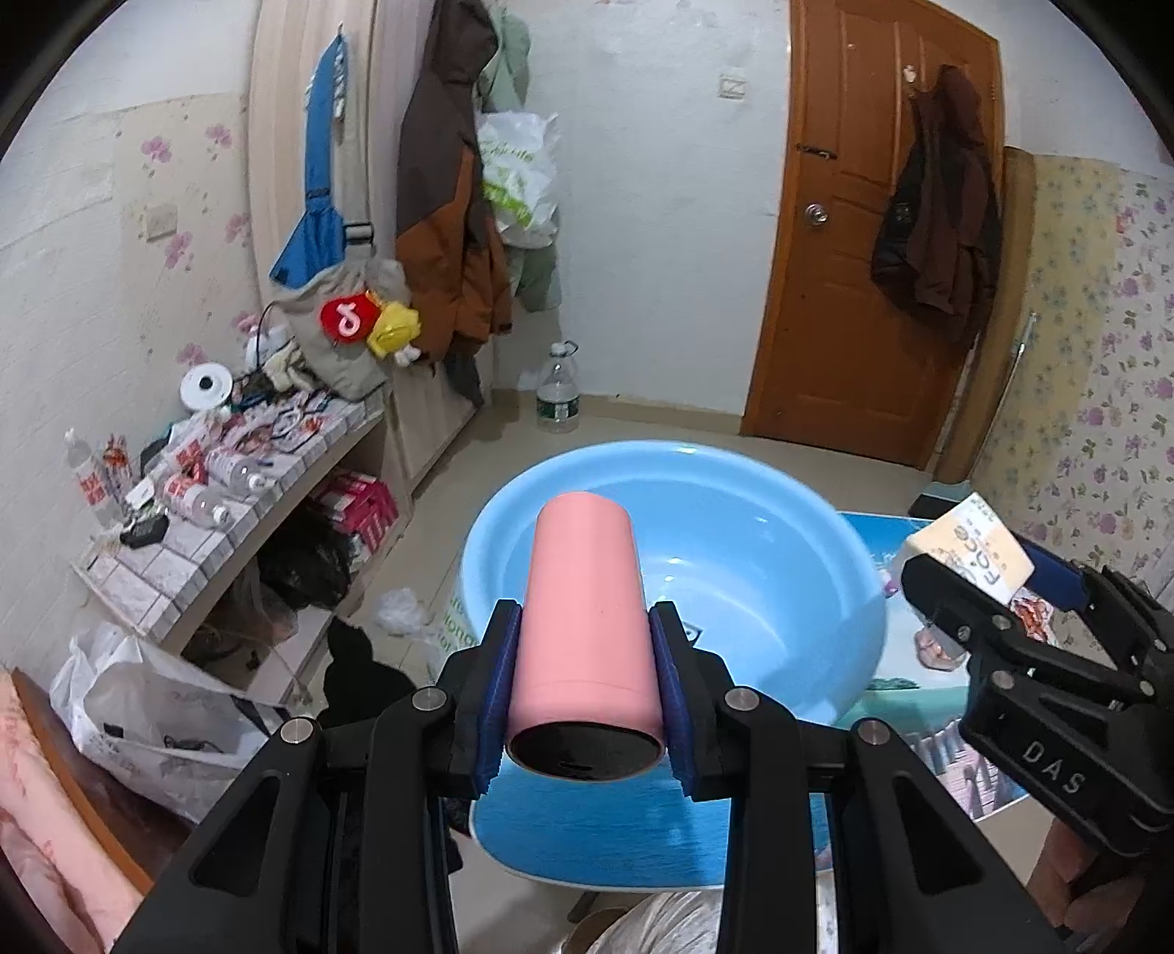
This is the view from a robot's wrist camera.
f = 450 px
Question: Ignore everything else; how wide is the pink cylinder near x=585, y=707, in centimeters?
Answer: approximately 3.0 centimeters

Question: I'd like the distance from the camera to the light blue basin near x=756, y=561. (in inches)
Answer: approximately 13.5 inches

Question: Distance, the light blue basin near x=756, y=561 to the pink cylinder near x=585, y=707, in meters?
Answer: approximately 0.295 meters

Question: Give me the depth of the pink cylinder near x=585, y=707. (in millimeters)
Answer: approximately 82 millimeters

